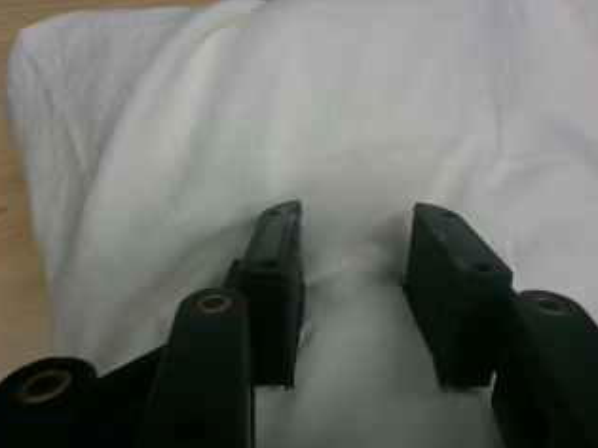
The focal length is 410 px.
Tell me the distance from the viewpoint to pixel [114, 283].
10.7 cm
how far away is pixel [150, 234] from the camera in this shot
11.2 cm
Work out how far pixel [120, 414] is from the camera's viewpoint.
6.4 cm
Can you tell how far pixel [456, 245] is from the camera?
8.2 cm
